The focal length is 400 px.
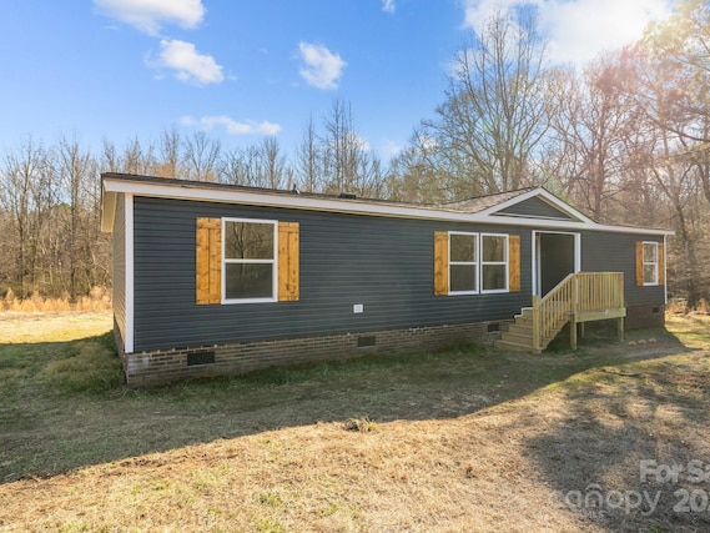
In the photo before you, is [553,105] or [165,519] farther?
[553,105]

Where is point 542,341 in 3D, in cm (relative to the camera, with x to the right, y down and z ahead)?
(409, 163, 868)

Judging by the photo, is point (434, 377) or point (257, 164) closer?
point (434, 377)

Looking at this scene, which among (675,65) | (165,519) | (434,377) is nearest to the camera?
(165,519)

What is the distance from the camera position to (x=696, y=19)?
24.2 ft

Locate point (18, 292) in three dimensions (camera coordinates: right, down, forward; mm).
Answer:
(-16001, 1244, 19852)

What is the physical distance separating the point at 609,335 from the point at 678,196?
43.8ft

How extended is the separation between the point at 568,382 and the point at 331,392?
370 centimetres

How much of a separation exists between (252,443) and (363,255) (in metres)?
4.49

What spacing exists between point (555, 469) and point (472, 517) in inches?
44.6

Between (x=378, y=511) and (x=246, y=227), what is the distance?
8.07 metres

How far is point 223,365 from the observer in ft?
21.6

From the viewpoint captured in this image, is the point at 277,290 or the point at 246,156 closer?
the point at 277,290

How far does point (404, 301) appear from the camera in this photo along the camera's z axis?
835 centimetres

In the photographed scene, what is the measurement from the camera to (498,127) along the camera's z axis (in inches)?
742

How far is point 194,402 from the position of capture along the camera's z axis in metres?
5.46

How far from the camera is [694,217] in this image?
64.9 ft

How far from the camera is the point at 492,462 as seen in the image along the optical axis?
11.6ft

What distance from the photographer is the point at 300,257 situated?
721cm

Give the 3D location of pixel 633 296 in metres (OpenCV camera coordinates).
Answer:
(8.24, 0.88, 11.66)

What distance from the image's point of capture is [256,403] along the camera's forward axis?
538 centimetres

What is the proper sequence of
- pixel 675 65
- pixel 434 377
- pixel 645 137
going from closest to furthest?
pixel 434 377, pixel 675 65, pixel 645 137

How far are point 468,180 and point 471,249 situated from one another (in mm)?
8896
